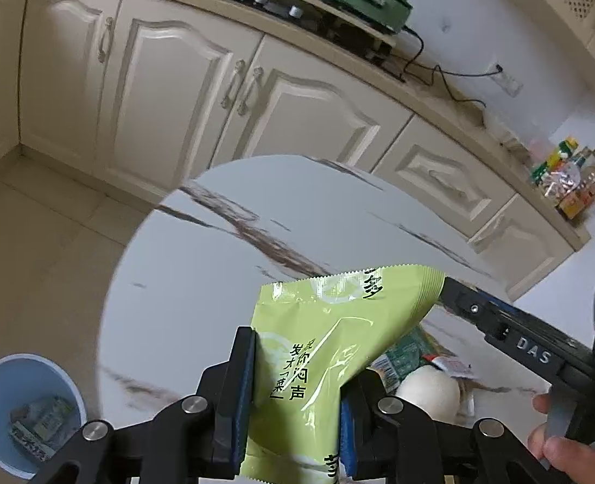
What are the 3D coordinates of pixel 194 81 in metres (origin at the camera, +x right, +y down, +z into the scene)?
(-0.249, -0.393, 0.754)

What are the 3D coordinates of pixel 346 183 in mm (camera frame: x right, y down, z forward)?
(65, -78, 455)

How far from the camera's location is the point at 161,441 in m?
0.062

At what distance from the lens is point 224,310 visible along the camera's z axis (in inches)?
9.59

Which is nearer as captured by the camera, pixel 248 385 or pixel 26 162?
pixel 248 385

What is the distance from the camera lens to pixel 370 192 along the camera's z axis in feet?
1.545

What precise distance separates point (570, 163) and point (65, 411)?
160.4 cm

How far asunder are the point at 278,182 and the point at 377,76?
19.46 inches

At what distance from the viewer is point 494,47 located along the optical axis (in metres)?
1.040

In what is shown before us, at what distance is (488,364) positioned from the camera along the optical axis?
348 mm

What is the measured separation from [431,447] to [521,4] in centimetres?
145.3

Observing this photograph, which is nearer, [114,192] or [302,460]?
[302,460]

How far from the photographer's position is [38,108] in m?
0.801

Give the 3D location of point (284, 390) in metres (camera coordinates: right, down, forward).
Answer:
(-0.004, 0.043, 0.095)

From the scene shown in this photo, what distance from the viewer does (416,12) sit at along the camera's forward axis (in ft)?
3.324

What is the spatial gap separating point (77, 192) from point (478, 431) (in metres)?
1.302

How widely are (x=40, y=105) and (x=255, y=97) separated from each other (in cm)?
69.7

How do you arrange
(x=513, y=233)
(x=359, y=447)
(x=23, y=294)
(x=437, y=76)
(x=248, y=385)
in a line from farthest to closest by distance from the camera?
(x=437, y=76), (x=513, y=233), (x=23, y=294), (x=248, y=385), (x=359, y=447)

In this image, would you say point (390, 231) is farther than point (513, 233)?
No

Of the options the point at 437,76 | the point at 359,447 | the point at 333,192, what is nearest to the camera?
the point at 359,447

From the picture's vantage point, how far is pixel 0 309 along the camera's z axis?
679 millimetres

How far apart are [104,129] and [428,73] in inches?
43.33

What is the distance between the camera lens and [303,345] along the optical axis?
0.100 meters
